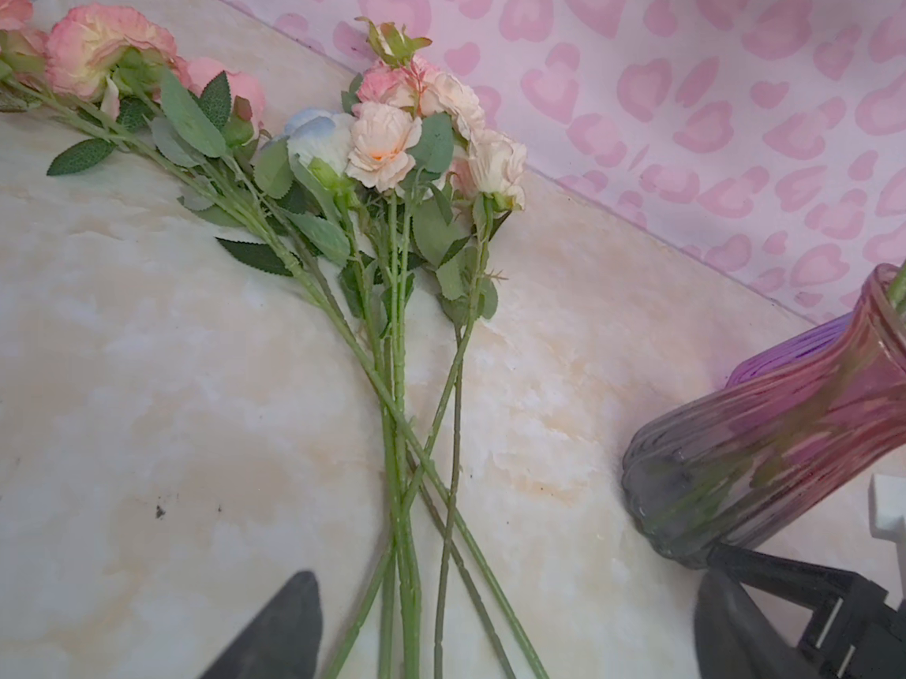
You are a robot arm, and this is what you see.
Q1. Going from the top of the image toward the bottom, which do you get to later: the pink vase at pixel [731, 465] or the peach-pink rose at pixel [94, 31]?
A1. The pink vase.

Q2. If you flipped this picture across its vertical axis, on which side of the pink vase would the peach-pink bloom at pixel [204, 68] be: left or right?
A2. Right.

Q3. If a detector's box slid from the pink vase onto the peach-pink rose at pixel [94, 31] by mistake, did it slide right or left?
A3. Left.

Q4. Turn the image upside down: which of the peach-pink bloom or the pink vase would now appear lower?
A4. The peach-pink bloom.

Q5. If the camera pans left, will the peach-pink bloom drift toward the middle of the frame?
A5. Yes.

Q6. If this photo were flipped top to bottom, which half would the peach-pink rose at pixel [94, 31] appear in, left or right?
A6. Left.

